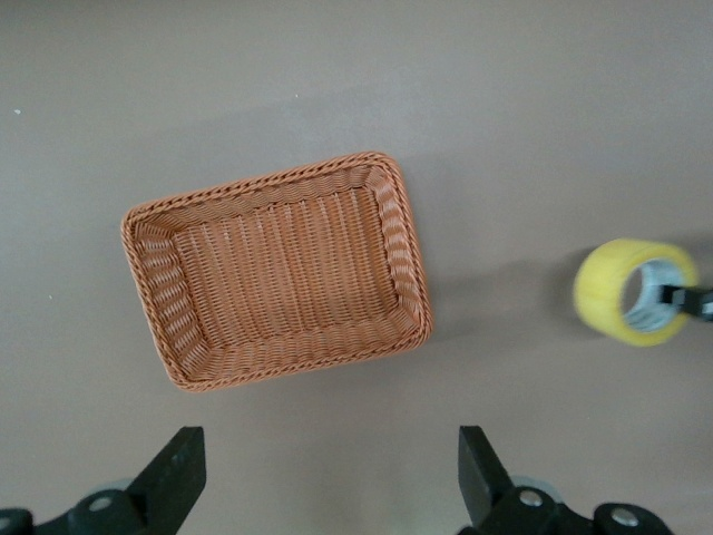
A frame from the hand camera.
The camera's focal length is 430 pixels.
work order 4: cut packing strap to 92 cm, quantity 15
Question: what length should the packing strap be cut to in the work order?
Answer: the packing strap should be cut to 92 cm.

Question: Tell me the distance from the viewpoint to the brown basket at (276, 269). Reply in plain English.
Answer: The depth is 579 millimetres.

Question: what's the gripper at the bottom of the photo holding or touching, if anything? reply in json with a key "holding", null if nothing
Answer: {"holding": null}

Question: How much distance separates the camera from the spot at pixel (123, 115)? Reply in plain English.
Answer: Estimated at 549 millimetres.

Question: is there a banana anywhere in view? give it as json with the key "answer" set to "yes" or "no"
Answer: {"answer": "no"}

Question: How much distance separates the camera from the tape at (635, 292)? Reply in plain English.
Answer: That's 580 millimetres.

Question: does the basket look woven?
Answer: yes, it does

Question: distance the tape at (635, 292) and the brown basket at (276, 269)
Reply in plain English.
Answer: About 485 millimetres apart.

